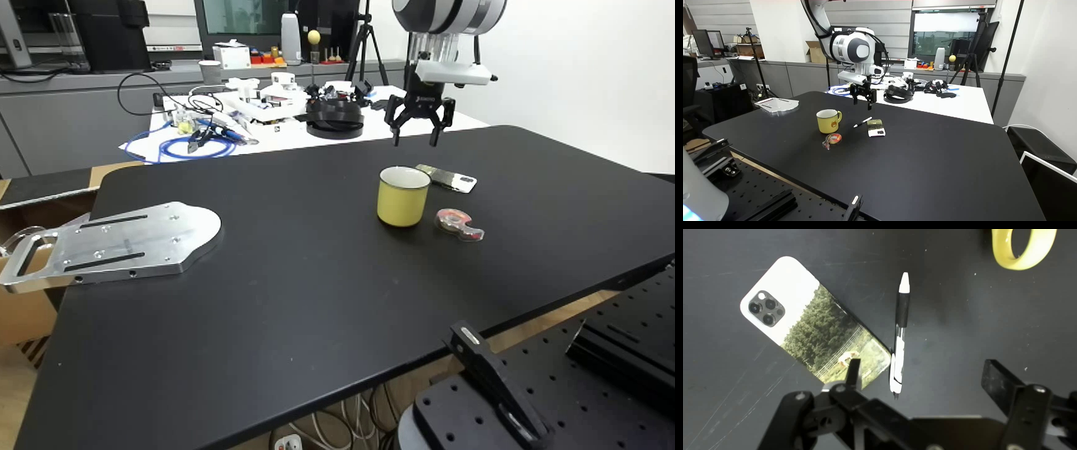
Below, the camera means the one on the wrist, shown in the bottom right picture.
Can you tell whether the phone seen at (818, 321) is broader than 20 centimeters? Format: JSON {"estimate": false}
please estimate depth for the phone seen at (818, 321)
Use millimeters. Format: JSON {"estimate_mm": 224}
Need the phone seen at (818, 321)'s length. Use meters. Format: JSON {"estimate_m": 0.151}
